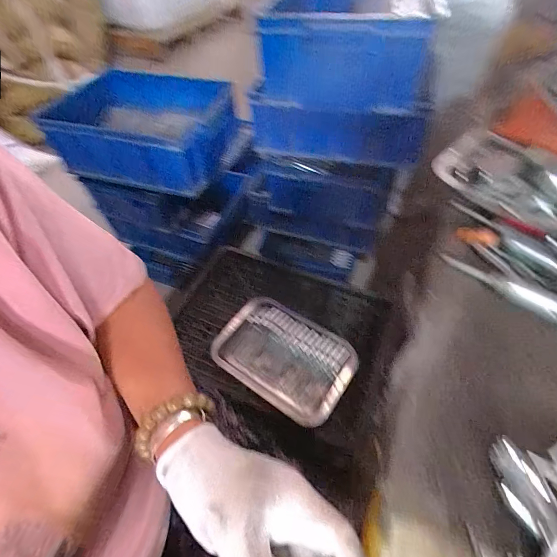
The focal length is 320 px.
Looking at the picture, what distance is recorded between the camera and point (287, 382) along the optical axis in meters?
0.635

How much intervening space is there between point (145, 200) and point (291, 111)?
42.6cm

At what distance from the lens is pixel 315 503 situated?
0.707ft

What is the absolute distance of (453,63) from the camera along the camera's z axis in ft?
2.950

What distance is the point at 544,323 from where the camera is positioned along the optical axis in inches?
12.86

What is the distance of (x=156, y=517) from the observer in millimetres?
317

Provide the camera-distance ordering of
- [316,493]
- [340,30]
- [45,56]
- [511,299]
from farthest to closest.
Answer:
[45,56] → [340,30] → [511,299] → [316,493]

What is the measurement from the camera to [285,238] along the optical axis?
1.066 meters

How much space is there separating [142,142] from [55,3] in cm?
187.0

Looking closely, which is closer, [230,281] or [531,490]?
[531,490]

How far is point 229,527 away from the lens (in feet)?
0.643

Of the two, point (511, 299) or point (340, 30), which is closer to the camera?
point (511, 299)

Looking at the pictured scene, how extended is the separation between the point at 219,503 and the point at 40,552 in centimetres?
11.9

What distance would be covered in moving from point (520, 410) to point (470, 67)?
1013 mm

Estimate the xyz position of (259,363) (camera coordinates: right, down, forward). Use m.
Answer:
(-0.039, 0.174, 0.660)

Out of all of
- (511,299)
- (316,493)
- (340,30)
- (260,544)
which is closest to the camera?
(260,544)

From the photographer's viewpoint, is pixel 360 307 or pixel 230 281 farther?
pixel 230 281

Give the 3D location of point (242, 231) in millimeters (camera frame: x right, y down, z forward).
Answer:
(-123, -163, 1112)

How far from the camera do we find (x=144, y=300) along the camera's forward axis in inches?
13.22

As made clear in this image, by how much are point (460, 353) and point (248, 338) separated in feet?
1.474

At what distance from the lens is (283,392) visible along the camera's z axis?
62.2cm

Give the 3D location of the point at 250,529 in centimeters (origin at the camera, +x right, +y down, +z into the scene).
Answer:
(-1.7, 15.4, 19.8)

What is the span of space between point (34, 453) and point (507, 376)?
38.4 cm
